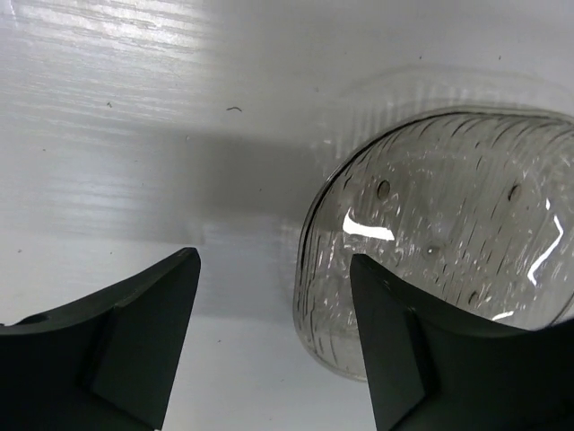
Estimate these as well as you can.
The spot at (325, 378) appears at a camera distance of 210 millimetres.
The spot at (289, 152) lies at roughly 144 millimetres from the camera.
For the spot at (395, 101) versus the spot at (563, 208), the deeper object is the spot at (563, 208).
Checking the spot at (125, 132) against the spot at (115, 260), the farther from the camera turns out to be the spot at (115, 260).
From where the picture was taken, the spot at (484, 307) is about 196 millimetres away.
